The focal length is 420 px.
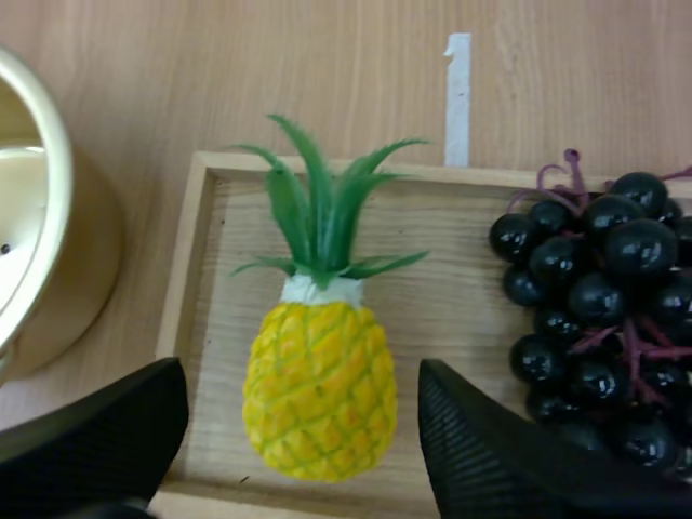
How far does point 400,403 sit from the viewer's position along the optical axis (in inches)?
7.38

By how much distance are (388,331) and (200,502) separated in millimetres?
107

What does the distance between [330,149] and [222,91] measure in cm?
7.4

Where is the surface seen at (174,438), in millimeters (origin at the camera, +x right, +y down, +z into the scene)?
(-45, 45, 108)

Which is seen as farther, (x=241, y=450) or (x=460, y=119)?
(x=460, y=119)

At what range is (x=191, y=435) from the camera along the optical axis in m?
0.190

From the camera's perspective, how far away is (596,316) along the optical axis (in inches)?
5.85

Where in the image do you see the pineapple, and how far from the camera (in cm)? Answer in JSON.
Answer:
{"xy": [320, 389], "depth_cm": 13.4}

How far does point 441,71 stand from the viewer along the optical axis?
9.09 inches

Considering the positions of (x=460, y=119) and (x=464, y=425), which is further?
(x=460, y=119)

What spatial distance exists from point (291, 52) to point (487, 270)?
16.5 centimetres

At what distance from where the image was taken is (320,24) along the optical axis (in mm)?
243

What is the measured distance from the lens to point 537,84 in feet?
0.738

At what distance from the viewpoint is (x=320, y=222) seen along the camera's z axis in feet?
0.502

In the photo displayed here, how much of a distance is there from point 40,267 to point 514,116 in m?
0.226

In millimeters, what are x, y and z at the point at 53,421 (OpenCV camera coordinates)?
(-53, 28, 74)

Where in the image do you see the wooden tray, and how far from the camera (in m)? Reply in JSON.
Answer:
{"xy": [186, 293], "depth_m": 0.194}

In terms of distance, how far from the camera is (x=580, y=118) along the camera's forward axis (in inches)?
8.63

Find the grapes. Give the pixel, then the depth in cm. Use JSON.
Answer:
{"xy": [606, 303], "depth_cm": 14.5}

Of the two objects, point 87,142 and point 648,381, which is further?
point 87,142
